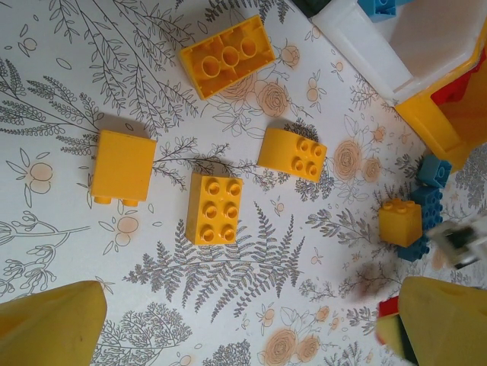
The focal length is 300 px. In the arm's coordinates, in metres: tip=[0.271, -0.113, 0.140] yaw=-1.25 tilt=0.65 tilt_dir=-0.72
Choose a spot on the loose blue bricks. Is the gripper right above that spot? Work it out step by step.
Loose blue bricks: at (424, 204)
Where the gripper would land: (147, 213)
Gap right in the picture ≈ 0.311 m
Gap up in the picture ≈ -0.029 m, after correcting for the viewing angle (in raw pixels, the point is above the landing spot)
Picture right, in the arm's axes = (cos(yaw), sin(yaw)) = (cos(-1.25), sin(-1.25)) = (0.315, -0.949)
Picture up, in the arm's axes = (-sin(yaw), cos(yaw)) = (0.949, 0.315)
Move = gap right · picture right + gap up · picture up = 0.311 · (0.315, -0.949) + (-0.029) · (0.949, 0.315) = (0.070, -0.304) m
Target = tip + move = (0.271, -0.113) + (0.070, -0.304) = (0.341, -0.417) m
Distance to move = √(0.070² + (-0.304)²) = 0.312 m
Lined up (within 0.02 m)? 0.312 ≥ 0.02, so no
